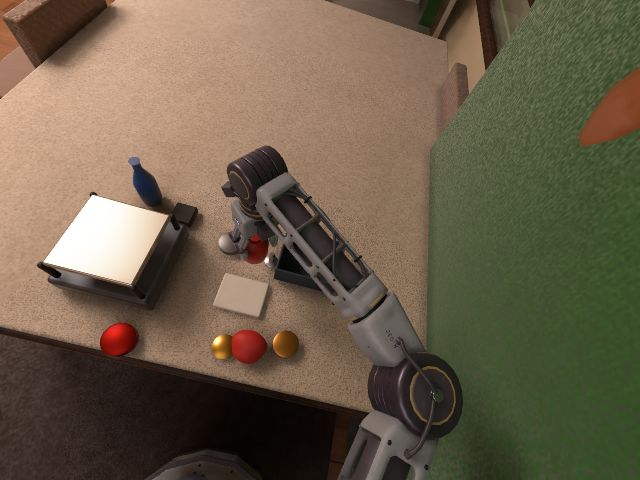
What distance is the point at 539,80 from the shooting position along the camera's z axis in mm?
702

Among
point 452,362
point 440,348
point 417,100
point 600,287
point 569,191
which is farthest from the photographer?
point 417,100

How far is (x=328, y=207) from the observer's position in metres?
1.039

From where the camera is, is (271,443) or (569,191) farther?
(271,443)

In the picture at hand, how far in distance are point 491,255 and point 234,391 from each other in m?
1.214

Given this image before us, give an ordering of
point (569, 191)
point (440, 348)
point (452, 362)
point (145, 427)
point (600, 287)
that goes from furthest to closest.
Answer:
1. point (145, 427)
2. point (440, 348)
3. point (452, 362)
4. point (569, 191)
5. point (600, 287)

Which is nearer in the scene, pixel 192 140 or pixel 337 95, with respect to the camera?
pixel 192 140

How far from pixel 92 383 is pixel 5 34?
2510mm

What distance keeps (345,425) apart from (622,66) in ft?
4.942

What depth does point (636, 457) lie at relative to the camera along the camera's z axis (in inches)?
13.77

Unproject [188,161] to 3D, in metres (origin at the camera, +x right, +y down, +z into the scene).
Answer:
(-0.442, -0.264, 1.014)

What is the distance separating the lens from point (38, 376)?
4.100 ft

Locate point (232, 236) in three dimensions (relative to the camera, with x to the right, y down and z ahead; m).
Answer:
(-0.183, -0.007, 0.631)

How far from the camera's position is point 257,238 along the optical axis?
66.4 cm

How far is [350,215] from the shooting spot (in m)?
1.042

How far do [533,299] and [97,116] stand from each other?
1349mm

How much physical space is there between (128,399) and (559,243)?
1.584m

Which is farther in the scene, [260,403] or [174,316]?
[260,403]

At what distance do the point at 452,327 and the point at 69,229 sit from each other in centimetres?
96.1

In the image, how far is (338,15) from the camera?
1.649 meters

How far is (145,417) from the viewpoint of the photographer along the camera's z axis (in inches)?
49.46

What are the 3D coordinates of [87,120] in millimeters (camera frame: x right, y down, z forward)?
(-779, -400, 1010)

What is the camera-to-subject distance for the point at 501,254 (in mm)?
669
